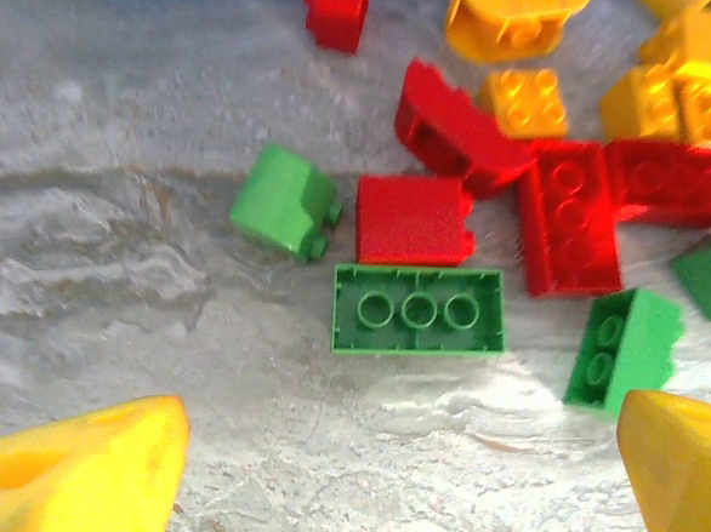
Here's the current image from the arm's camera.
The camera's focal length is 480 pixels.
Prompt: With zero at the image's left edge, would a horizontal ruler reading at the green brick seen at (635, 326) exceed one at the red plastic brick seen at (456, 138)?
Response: yes

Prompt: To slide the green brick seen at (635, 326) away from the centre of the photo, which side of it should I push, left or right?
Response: left

